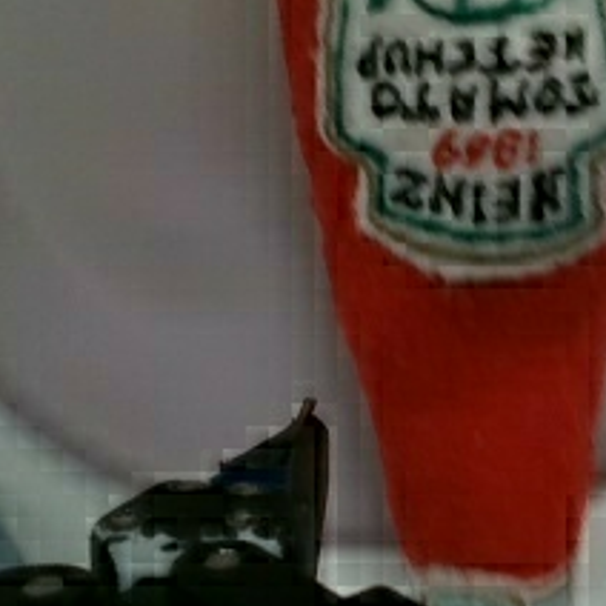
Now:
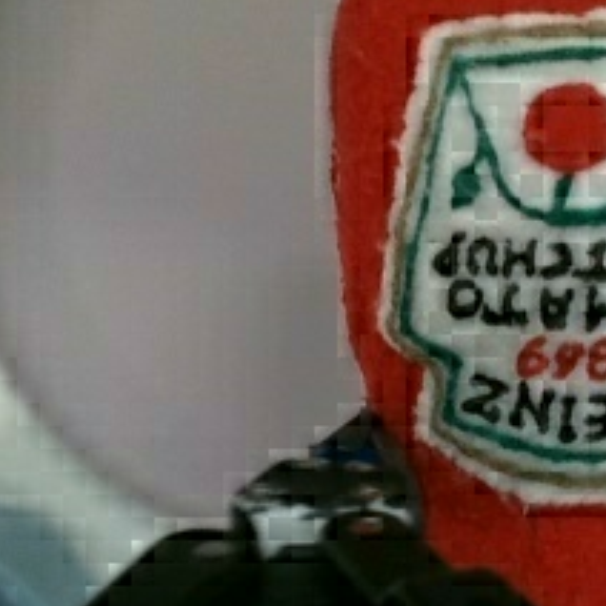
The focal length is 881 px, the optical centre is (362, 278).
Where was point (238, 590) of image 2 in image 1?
on the gripper
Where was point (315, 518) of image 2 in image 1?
on the gripper
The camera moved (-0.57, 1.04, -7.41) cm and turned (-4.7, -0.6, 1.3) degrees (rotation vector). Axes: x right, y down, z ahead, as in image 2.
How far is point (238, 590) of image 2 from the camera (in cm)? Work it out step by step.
Match in image 1: it moves with the camera, so can't triangulate
Estimated depth ≈ 9.8 cm
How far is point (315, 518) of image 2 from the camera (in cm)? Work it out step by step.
Match in image 1: it moves with the camera, so can't triangulate
Estimated depth ≈ 11.1 cm
